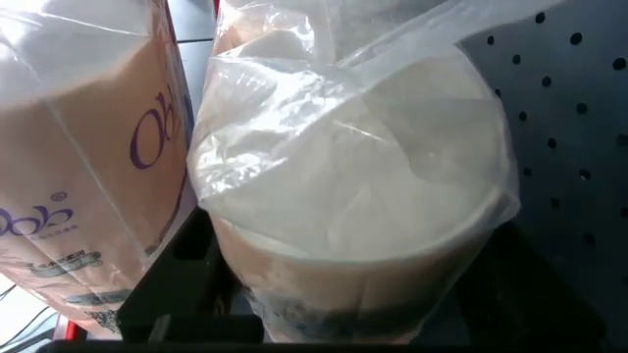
<question>what depth is pixel 604,115 at
(in inches)</question>
<answer>6.6 inches</answer>
<question>Which lies at a shorter distance from the camera: pixel 154,276 or pixel 79,285?</question>
<answer>Pixel 154,276</answer>
<question>distance camera pixel 125,85
(in inches)</question>
<answer>3.8 inches</answer>
<question>what is distance of pixel 164,159 to the camera
(in inches)</question>
<answer>5.0 inches</answer>
<question>Along the viewing direction, how far away is pixel 602,216? (in inches)</question>
<answer>7.0 inches</answer>
